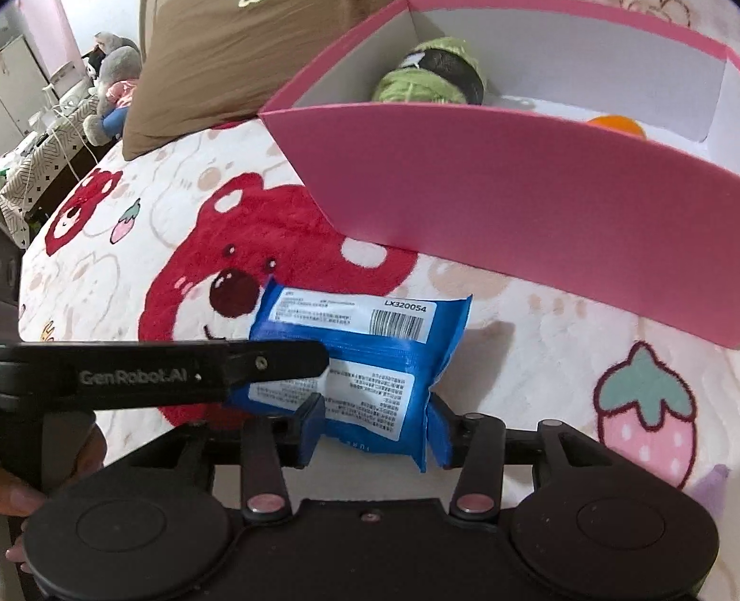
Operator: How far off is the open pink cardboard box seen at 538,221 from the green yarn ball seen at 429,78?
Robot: 12.9 centimeters or so.
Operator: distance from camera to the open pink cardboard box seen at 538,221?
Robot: It's roughly 14.2 centimeters from the lens.
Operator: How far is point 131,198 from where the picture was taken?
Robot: Depth: 43.7 centimeters.
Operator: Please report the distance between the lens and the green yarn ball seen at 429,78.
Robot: About 19.7 centimeters from the camera.
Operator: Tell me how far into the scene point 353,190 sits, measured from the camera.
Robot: I'd estimate 19.2 centimeters.
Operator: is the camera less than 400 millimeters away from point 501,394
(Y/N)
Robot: Y.
